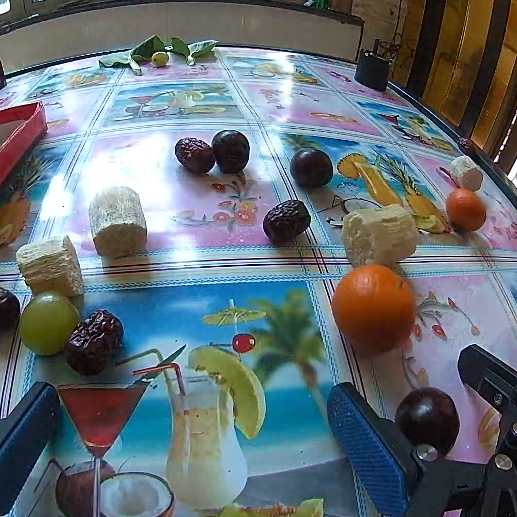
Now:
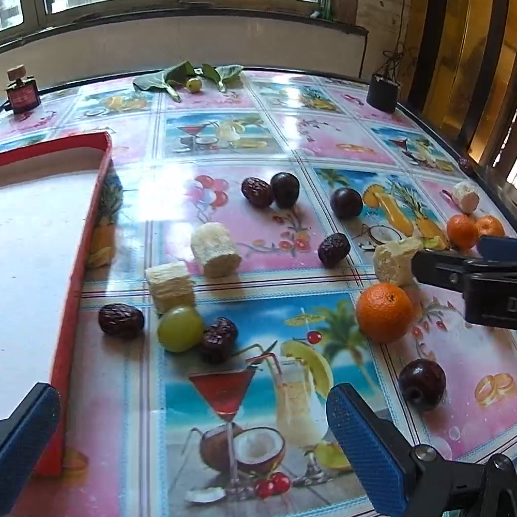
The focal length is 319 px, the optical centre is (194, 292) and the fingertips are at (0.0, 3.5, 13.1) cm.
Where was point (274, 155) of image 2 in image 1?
[231, 120]
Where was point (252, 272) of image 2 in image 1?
[168, 251]
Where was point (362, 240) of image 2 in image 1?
[332, 214]
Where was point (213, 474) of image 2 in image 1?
out of view
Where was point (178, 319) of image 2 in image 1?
[40, 310]
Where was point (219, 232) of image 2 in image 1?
[121, 197]
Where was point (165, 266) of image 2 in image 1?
[42, 242]
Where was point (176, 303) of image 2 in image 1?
[44, 289]
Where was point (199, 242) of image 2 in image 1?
[95, 210]
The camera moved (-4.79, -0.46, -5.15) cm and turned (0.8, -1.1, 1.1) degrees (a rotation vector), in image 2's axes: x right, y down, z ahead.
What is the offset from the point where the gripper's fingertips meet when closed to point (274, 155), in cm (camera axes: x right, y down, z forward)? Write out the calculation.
Match in image 1: (231, 120)
Lens distortion: too large to triangulate
Depth by eye ≈ 29.5 cm
Right of the camera ≈ 8.2 cm
Down from the camera ≈ -13.9 cm
From the fingertips = (right, down, depth) - fingertips = (8.2, -13.9, 29.5) - (0.0, 3.5, 13.1) = (8.2, -17.4, 16.4) cm
Is that point where the fingertips would close? no
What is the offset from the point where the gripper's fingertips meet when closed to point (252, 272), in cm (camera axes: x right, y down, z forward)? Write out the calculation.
Match in image 1: (168, 251)
Lens distortion: small
With the camera's turn undone = (168, 251) rotated by (-0.8, 1.1, -1.1) degrees = (173, 256)
Disparity in x = 173 - 252 = -79 px
Pixels from centre = 173 - 194 = -21 px
Depth = (focal length * move right - pixels from centre * move ahead) / disparity = (319 * (-4.79) - (-21) * (-5.15)) / (-79) = (-1528.01 - 108.15) / (-79) = -1636.16 / (-79) = 20.7 cm
Right of the camera = (x - centre x) * depth / focal length = (252 - 194) * 20.7 / 319 = 3.8 cm
Down from the camera = (y - centre y) * depth / focal length = (272 - 292) * 20.7 / 319 = -1.3 cm
From the fingertips = (right, down, depth) - fingertips = (3.8, -1.3, 20.7) - (0.0, 3.5, 13.1) = (3.8, -4.8, 7.6) cm
Is that point where the fingertips would close? no
